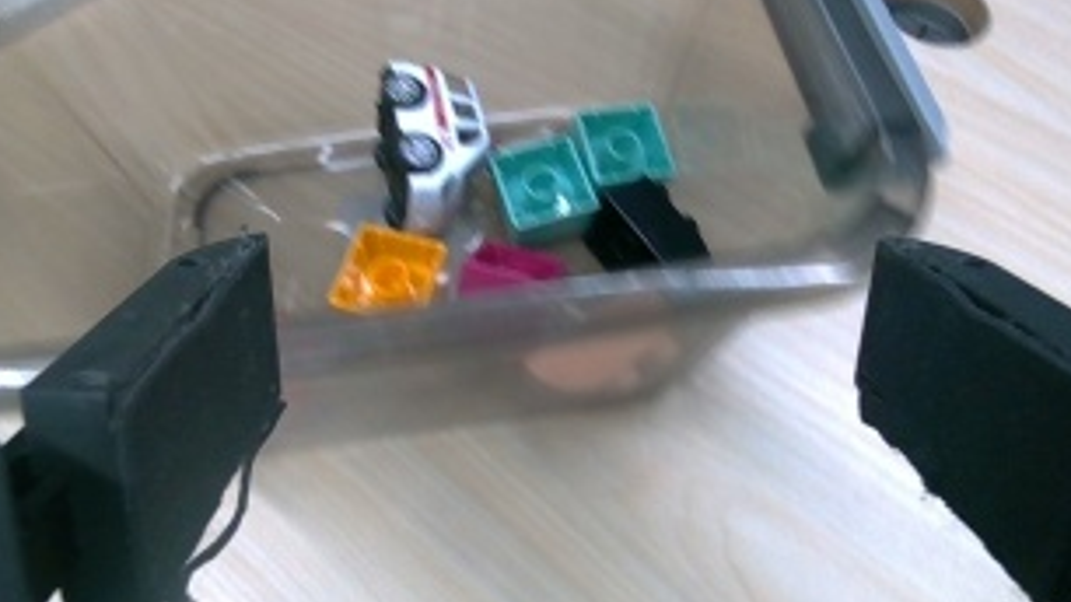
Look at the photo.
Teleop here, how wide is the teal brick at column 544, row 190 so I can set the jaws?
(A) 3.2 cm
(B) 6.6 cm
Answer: A
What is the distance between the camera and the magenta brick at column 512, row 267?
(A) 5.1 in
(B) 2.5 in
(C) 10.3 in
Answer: C
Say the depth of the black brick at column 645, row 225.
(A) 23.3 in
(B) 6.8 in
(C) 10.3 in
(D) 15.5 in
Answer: C
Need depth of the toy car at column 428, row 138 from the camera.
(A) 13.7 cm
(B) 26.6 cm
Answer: B
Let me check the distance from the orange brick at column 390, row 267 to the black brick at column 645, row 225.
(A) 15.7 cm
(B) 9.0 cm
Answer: B
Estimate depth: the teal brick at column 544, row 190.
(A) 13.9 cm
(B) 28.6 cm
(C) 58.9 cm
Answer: B
